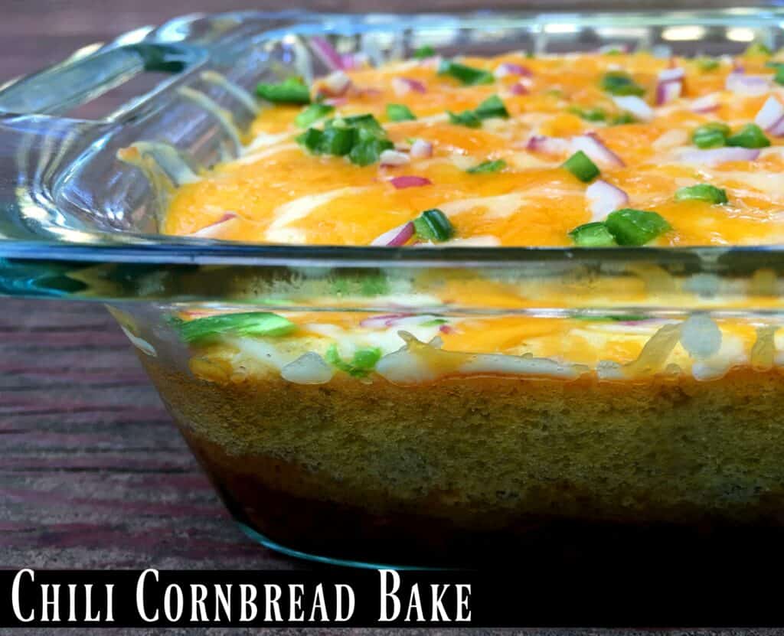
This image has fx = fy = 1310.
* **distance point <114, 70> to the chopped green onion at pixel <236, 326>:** 13 cm
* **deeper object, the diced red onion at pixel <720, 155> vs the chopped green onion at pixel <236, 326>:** the diced red onion
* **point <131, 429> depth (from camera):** 26 cm
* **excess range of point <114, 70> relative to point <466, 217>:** 7 cm
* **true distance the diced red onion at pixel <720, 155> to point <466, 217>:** 6 cm
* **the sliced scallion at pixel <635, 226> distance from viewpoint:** 22 cm
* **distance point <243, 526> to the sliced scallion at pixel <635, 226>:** 9 cm
